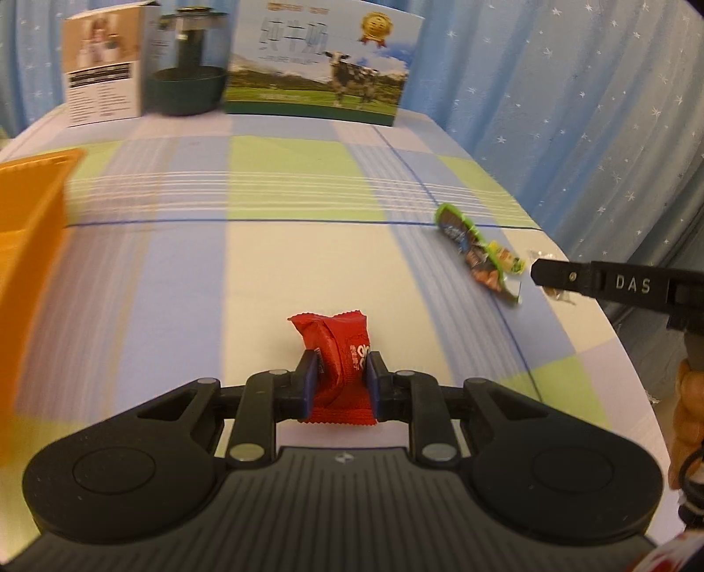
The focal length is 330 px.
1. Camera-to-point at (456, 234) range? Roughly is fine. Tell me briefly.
0.29 m from the camera.
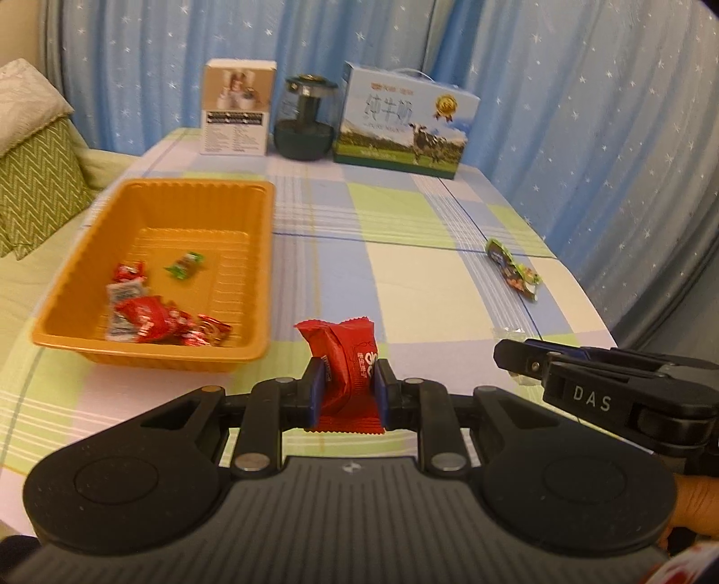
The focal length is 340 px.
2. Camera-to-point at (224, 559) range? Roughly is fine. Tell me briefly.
0.03 m from the camera.
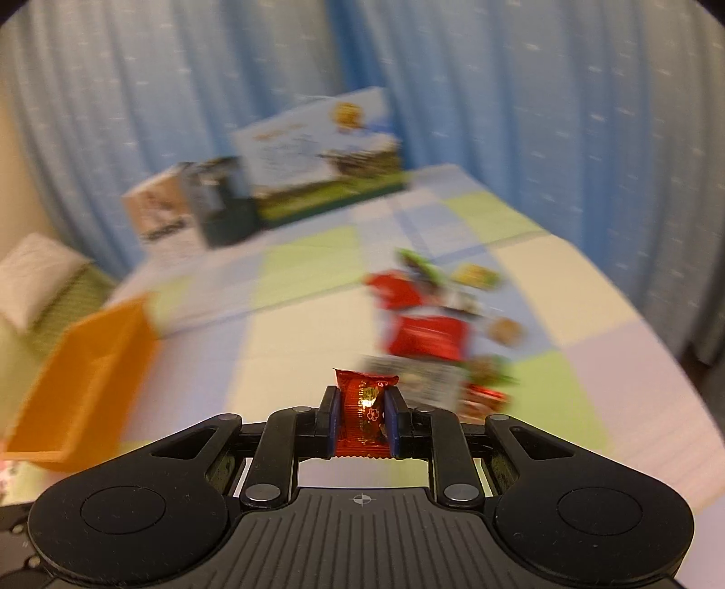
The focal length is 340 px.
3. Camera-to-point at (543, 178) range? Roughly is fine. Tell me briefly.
0.68 m from the camera.
